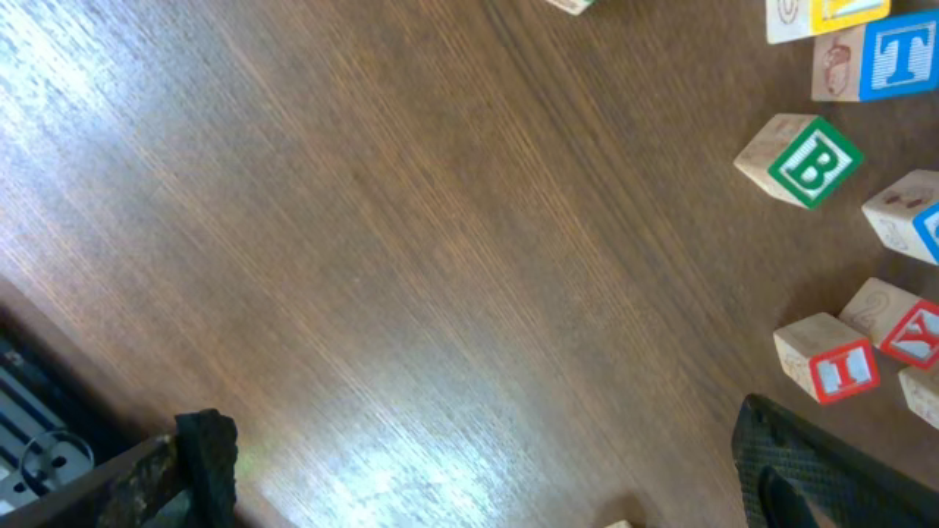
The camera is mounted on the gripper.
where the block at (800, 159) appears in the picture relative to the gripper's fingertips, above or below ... above
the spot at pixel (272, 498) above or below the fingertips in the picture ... below
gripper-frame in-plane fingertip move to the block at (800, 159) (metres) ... right by 0.146, up by 0.023
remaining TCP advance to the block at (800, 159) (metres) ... 0.137
